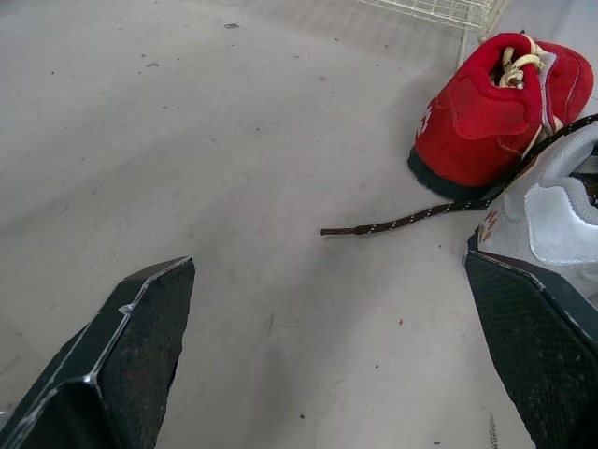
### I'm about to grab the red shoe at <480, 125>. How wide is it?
2.0 in

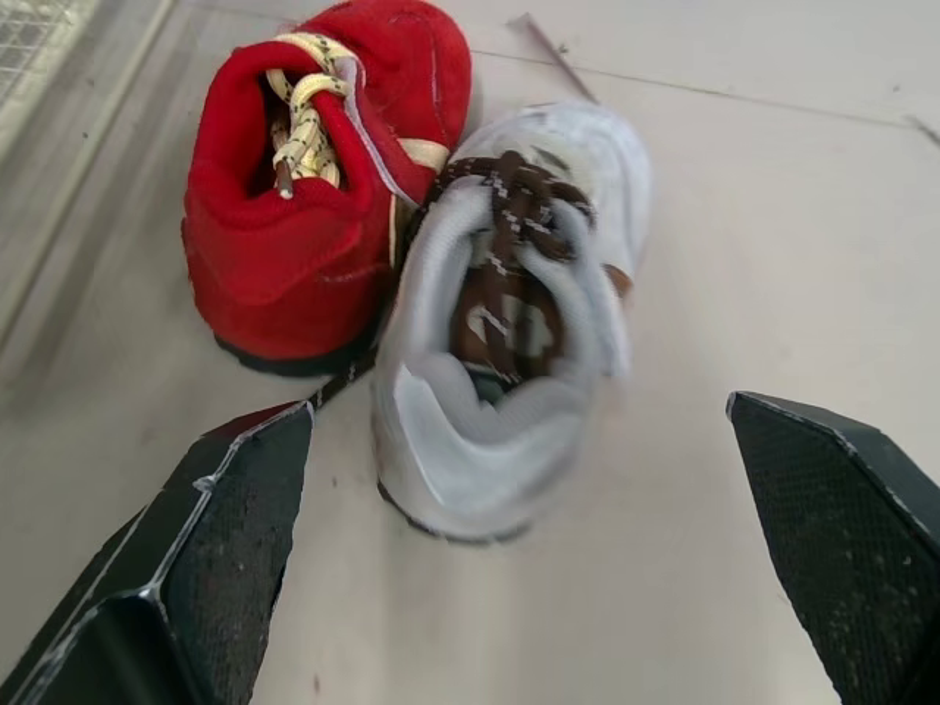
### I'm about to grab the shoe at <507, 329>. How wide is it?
2.3 in

